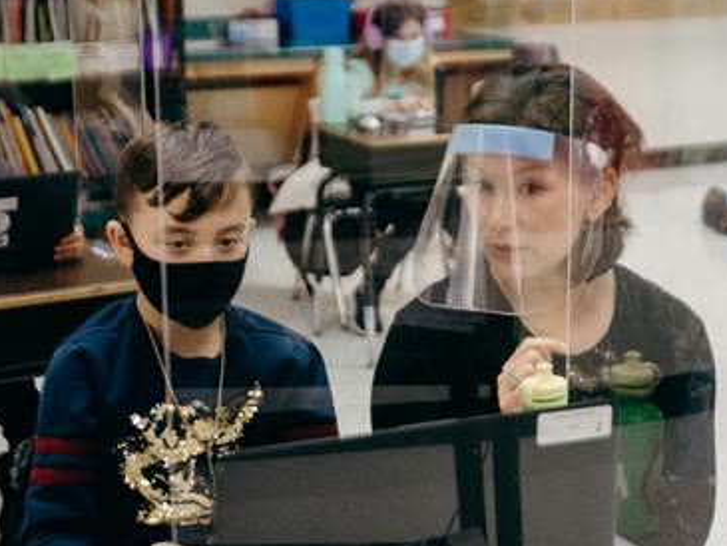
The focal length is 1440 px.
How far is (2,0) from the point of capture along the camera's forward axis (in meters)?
5.10

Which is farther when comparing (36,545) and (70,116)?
(70,116)

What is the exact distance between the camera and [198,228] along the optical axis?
1.72 m

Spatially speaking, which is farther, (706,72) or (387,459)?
(706,72)

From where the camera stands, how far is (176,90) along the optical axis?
1743 millimetres

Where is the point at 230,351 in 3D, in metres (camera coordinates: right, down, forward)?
(-0.16, 0.10, 1.78)

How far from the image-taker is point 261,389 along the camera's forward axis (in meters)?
1.76

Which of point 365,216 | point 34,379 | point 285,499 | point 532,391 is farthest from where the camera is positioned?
point 34,379

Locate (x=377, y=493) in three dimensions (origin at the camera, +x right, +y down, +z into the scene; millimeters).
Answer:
(13, 188, 1241)

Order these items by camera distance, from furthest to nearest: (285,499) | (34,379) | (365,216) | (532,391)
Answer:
(34,379) → (365,216) → (532,391) → (285,499)

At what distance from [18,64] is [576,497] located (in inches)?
157

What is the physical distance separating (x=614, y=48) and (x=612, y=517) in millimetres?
607

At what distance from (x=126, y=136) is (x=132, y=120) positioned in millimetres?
37

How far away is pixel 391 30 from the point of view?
10.2 ft

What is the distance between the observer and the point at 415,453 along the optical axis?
1251 mm

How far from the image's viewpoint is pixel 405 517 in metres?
1.25

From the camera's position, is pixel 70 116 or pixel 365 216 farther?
pixel 70 116

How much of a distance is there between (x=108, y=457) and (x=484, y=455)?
70cm

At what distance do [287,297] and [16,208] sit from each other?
133 cm

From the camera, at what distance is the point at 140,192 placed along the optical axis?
180 centimetres

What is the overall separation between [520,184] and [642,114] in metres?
0.18

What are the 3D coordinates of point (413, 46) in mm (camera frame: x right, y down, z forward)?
(110, -500, 3167)

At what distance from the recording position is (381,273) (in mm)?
2200
